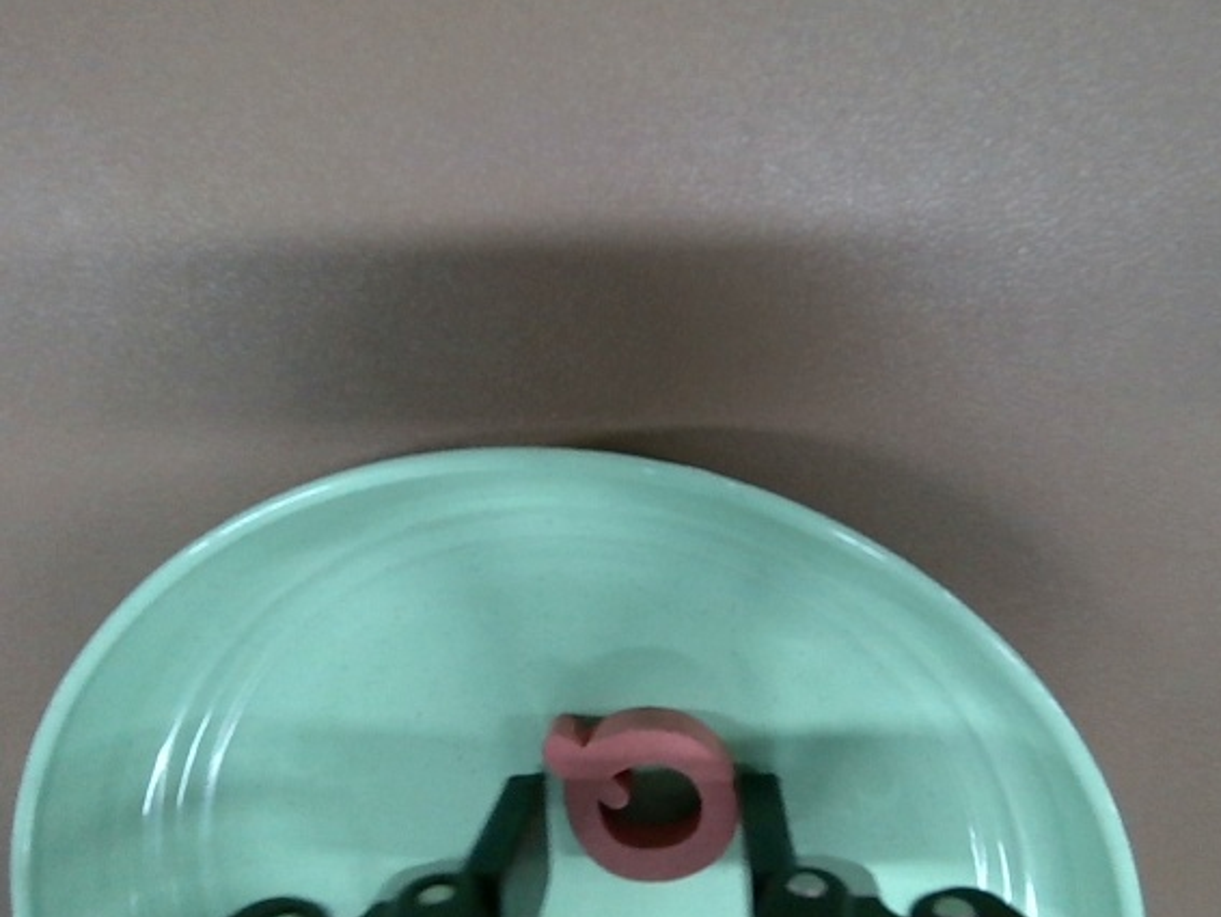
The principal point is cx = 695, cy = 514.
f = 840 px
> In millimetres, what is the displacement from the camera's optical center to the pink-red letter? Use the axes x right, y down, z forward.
0, 59, 151
